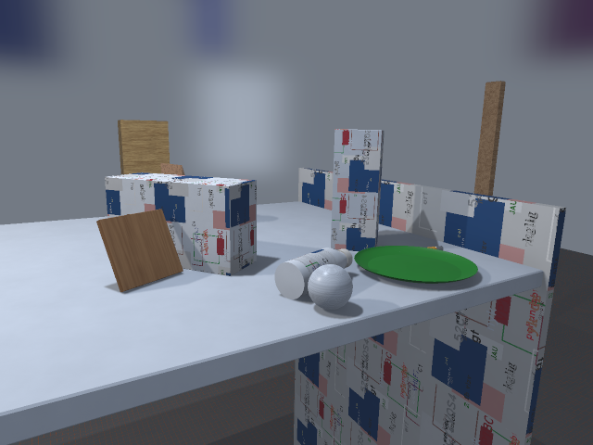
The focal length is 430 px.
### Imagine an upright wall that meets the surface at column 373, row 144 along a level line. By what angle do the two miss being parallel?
About 0 degrees

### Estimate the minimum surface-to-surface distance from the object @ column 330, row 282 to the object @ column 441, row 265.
About 9.7 cm

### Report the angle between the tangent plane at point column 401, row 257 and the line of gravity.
About 88 degrees

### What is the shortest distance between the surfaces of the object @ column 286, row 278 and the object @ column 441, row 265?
About 1.5 cm

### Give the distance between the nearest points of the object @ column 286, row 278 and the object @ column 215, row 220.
About 9.9 cm

